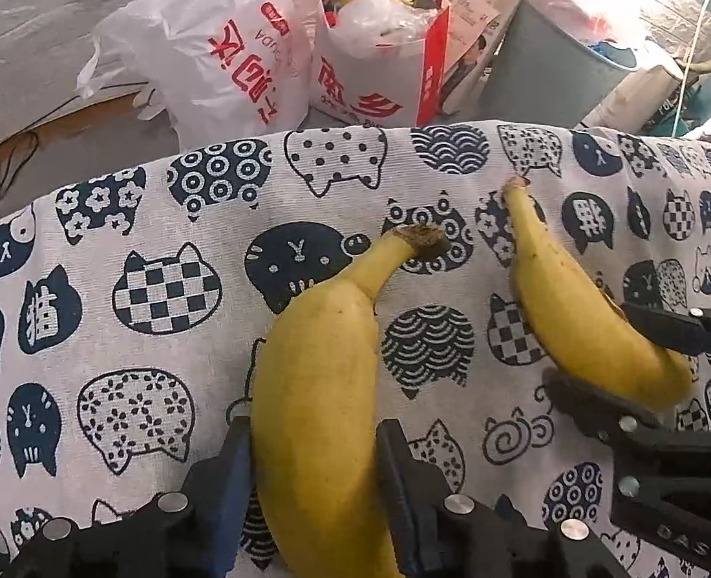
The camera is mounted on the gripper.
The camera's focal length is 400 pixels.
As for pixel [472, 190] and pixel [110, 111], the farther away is pixel [110, 111].
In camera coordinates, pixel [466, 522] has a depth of 6.5 cm.
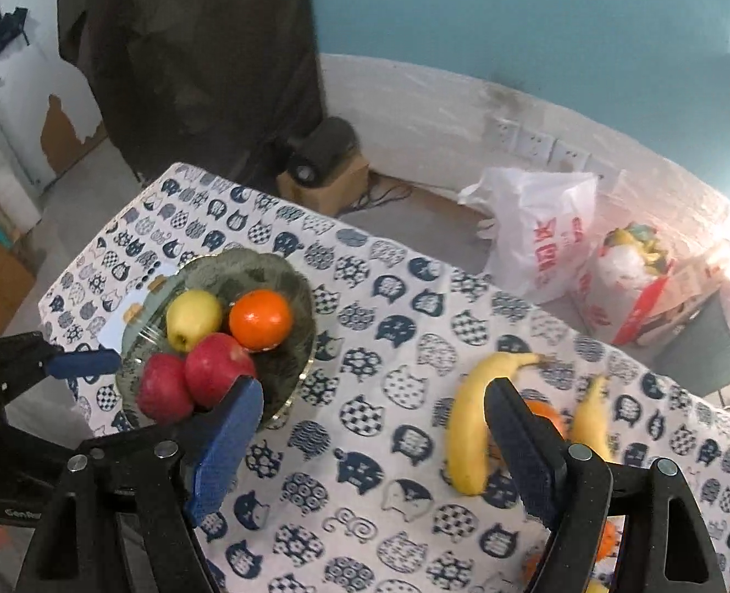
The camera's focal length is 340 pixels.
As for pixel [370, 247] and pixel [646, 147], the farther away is pixel [646, 147].
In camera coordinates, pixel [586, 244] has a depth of 64.8 cm.
